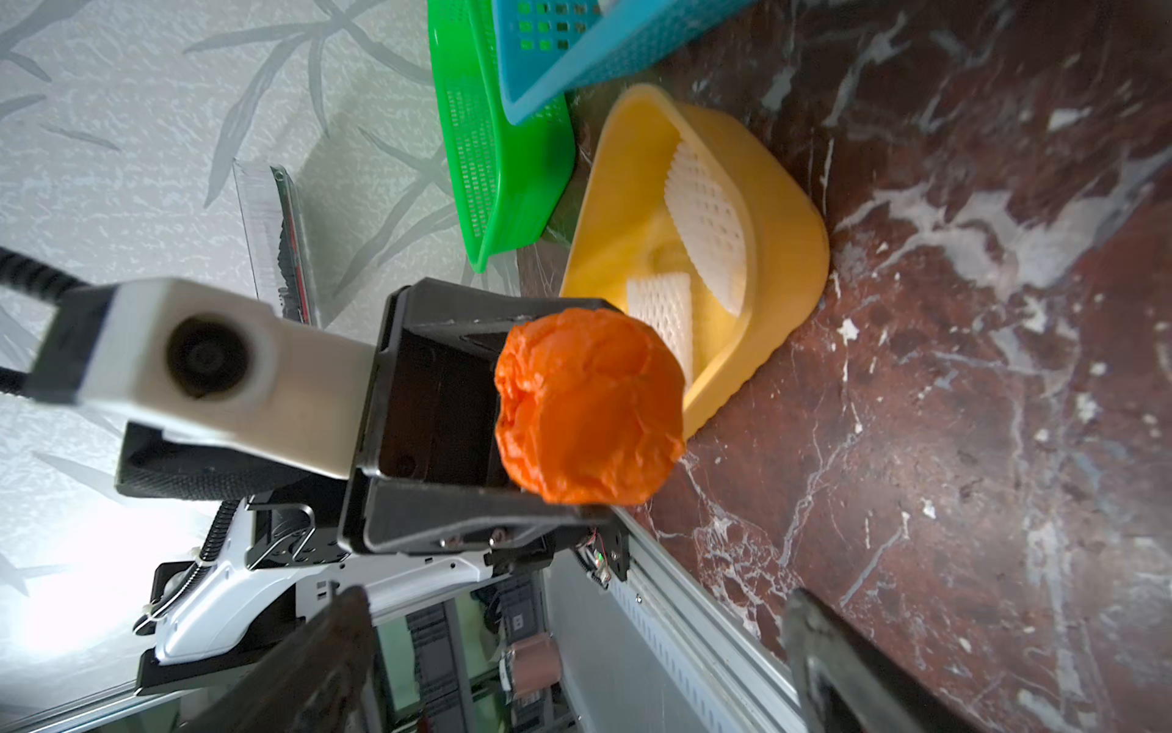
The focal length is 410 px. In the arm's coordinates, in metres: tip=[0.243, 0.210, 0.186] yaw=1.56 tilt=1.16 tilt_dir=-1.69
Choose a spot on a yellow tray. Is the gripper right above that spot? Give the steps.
Yellow tray: at (629, 242)
Where the gripper would land: (992, 442)
Gap right in the picture ≈ -0.239 m
Gap up in the picture ≈ 0.050 m
Picture right, in the arm's axes = (cos(yaw), sin(yaw)) = (cos(1.56), sin(1.56)) = (0.011, 1.000)
Picture up, in the arm's axes = (-sin(yaw), cos(yaw)) = (-1.000, 0.011)
Move = gap right * picture right + gap up * picture up = -0.239 * (0.011, 1.000) + 0.050 * (-1.000, 0.011) = (-0.053, -0.238) m
Target = tip + move = (0.243, 0.210) + (-0.053, -0.238) = (0.190, -0.028) m
Distance to move = sqrt((-0.053)^2 + (-0.238)^2) = 0.244 m
Lined up (within 0.02 m)? 0.244 >= 0.02, so no
